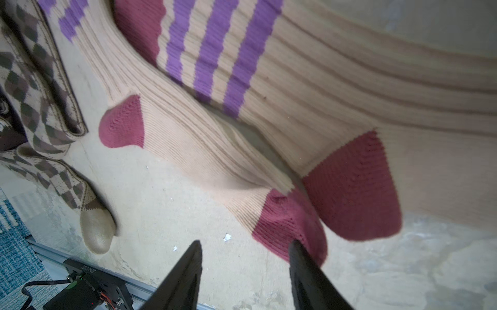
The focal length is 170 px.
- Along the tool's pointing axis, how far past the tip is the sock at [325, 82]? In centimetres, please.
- 3.3 cm along the approach axis.
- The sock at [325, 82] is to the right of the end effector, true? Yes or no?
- Yes
